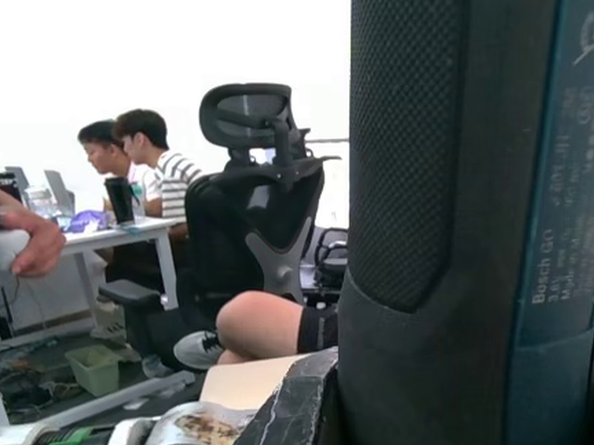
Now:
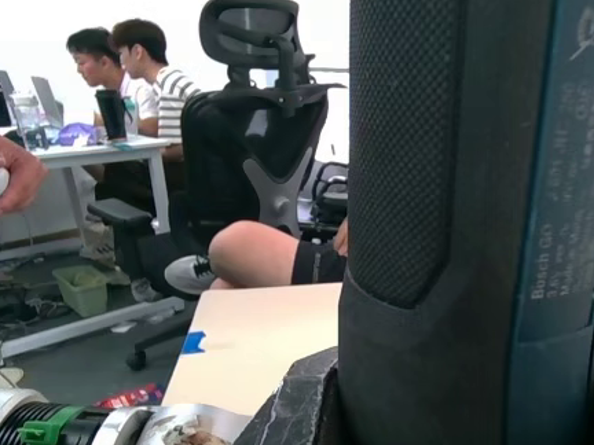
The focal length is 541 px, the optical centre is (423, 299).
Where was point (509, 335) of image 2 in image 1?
on the gripper
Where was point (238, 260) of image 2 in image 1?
[245, 329]
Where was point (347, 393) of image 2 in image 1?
on the gripper
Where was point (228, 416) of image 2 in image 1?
out of view
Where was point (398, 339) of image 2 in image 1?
on the gripper
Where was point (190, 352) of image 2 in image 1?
hidden
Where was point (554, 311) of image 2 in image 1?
on the gripper
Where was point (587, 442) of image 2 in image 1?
on the gripper
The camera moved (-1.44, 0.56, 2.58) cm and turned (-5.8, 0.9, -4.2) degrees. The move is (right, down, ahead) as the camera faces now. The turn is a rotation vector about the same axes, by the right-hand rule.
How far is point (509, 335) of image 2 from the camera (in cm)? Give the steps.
Same point in image 1: it moves with the camera, so can't triangulate
Depth by eye ≈ 6.0 cm
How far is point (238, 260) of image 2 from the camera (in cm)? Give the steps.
Same point in image 1: (245, 329)
Lens distortion: small
Without the rotation = (245, 329) rotated by (5.8, -0.9, 4.2) degrees = (236, 261)
Parallax in x = 236 - 238 = -2 px, too small to triangulate
Depth by eye ≈ 108.3 cm
